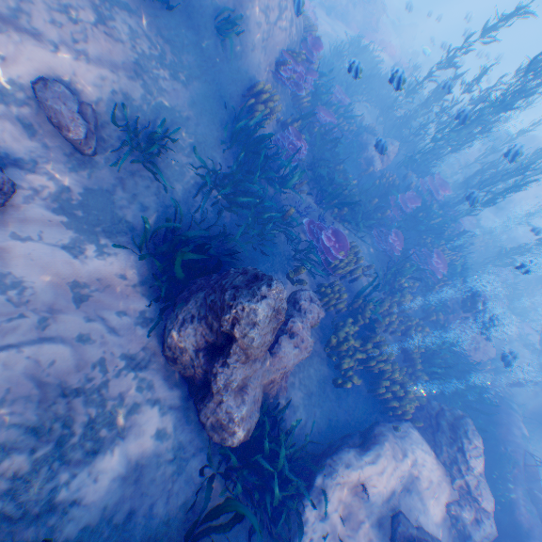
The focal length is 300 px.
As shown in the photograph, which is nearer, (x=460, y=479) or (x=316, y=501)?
(x=316, y=501)

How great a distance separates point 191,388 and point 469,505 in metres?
7.59

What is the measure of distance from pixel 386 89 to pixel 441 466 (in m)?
18.9

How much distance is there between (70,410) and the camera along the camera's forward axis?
3.94 meters

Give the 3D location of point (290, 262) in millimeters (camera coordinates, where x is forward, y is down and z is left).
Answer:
(8314, -263, -540)

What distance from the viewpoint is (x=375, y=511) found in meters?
6.18

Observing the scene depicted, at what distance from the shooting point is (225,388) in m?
4.68

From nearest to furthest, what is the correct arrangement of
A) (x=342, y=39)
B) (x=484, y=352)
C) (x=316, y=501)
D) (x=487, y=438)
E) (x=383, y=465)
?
(x=316, y=501), (x=383, y=465), (x=487, y=438), (x=484, y=352), (x=342, y=39)

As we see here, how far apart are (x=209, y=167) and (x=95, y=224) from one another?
3.13 meters

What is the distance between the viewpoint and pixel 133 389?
4.65 m

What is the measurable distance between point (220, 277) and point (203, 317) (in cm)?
97

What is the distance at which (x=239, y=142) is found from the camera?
8.34 meters

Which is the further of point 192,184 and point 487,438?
point 487,438

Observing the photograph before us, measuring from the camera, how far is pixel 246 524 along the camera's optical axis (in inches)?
198

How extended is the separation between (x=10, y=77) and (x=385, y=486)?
10117 millimetres

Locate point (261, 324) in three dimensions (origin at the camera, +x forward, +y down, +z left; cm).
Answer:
(451, 78, 14)

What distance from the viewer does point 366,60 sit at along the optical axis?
17573 millimetres

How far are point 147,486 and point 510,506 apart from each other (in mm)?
9387

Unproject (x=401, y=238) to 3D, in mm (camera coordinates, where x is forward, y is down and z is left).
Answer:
(11301, -1254, -4961)

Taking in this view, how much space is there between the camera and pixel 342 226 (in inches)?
418

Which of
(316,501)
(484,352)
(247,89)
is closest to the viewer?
(316,501)

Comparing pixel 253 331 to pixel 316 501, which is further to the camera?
pixel 316 501

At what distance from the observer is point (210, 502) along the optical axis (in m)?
4.76
